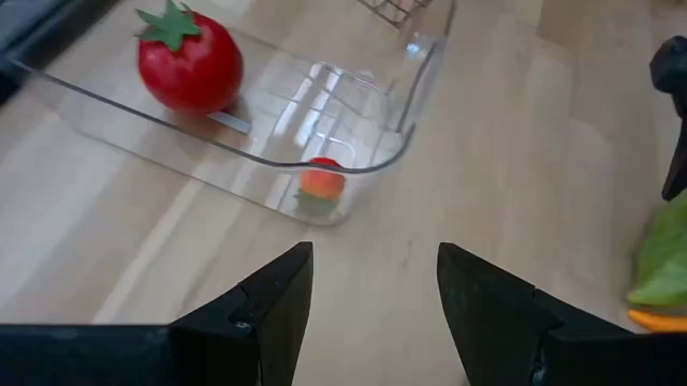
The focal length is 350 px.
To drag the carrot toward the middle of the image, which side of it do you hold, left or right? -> left
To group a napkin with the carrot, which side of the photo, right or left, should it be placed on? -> right
